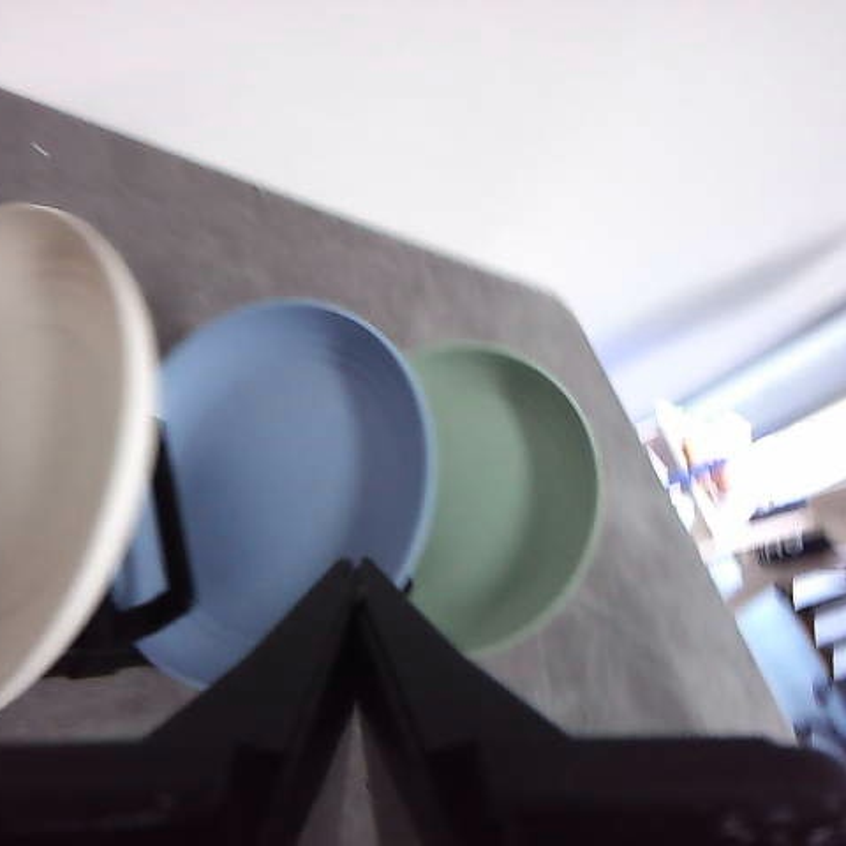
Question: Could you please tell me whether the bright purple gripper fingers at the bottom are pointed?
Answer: The gripper fingers are black rather than purple, and they do taper to a point.

Question: How far is the matte light-blue plate at (289, 478) from me, looking through this camera? Tell me briefly.
Answer: 423 millimetres.

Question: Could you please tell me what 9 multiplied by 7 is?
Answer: 63

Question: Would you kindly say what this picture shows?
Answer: It shows cream, blue and green round dishes at a grey tabletop, with a dark gripper in the foreground.

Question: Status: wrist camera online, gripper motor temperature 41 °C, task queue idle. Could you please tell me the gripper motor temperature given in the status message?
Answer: 41 °C

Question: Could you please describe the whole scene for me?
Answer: Three round, shallow dishes, one cream, one blue and one green, are seen from a camera above a mottled grey tabletop. Dark gripper fingers reach in from the bottom edge, and a black angular piece sits by the cream dish. Beyond the table there is a plain pale surface, with blurry clutter on the right.

Question: Work out how far left or right the pale green plate at (517, 485) is from the claw. Answer in a sentence.
Answer: That's 101 millimetres right.

